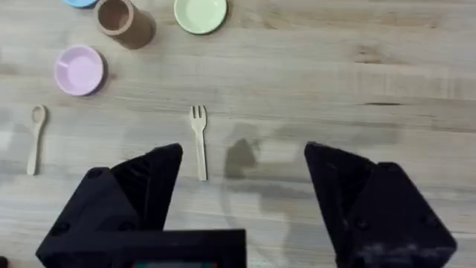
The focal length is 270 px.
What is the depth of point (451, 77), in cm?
38.2
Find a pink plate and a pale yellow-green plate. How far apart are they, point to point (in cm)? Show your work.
Pink plate: at (79, 64), depth ≈ 42.3 cm
Pale yellow-green plate: at (201, 14), depth ≈ 41.2 cm
Difference in the image plane ≈ 20.4 cm
Depth difference = 42.3 - 41.2 = 1.1 cm
Distance = sqrt(difference in the image plane^2 + depth difference^2) = sqrt(20.4^2 + 1.1^2) = 20.4 cm
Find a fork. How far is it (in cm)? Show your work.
Location: (197, 110)
Opposite edges: (198, 106), (198, 177)
Apparent size = 177 - 106 = 71 px
Physical size ≈ 10.6 cm
Distance from the camera = focal length * physical size / apparent size = 270 * 10.6 / 71 = 40.3 cm
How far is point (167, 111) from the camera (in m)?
0.415
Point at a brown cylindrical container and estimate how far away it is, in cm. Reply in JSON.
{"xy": [124, 23], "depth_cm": 40.0}
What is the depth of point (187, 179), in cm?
40.8
